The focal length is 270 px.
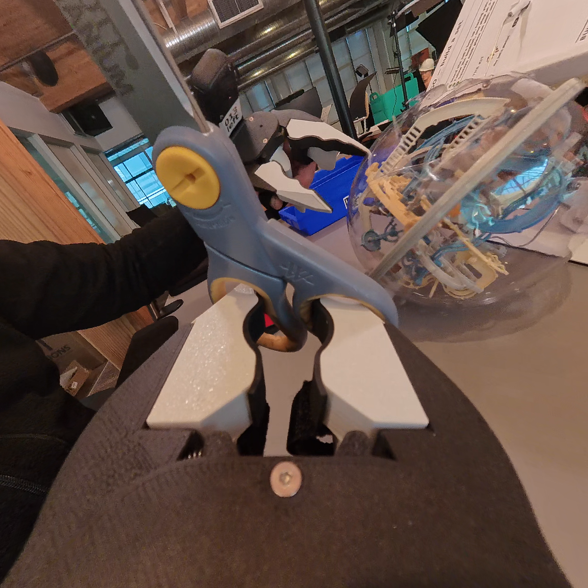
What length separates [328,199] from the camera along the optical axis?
2.147 ft

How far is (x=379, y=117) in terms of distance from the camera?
9.645 ft

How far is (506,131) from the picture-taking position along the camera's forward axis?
160mm

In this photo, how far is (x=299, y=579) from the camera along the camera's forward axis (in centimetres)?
3.8

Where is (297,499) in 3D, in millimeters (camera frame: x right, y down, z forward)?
(0, 36, 47)

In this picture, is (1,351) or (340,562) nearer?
(340,562)

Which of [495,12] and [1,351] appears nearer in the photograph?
[1,351]

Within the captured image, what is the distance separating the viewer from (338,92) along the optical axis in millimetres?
1042

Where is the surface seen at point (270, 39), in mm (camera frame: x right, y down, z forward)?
(-431, -4536, 4774)

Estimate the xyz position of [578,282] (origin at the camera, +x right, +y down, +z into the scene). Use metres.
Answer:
(0.268, -0.010, 0.255)

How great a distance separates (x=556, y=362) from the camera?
0.21 meters

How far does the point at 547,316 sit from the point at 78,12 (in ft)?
1.12

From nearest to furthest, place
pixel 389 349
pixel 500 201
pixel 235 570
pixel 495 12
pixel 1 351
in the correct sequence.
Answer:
pixel 235 570 → pixel 389 349 → pixel 500 201 → pixel 1 351 → pixel 495 12

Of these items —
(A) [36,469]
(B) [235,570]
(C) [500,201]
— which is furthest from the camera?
(A) [36,469]

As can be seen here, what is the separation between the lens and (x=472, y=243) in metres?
0.18

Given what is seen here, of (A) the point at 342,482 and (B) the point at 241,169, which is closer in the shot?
(A) the point at 342,482

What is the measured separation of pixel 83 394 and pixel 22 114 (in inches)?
148.97

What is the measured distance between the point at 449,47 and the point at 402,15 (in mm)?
2078

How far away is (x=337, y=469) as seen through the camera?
51mm

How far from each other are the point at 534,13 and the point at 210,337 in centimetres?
45.6

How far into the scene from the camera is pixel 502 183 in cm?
16.6

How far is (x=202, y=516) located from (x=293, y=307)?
0.08 meters

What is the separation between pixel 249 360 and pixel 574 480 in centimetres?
20.8
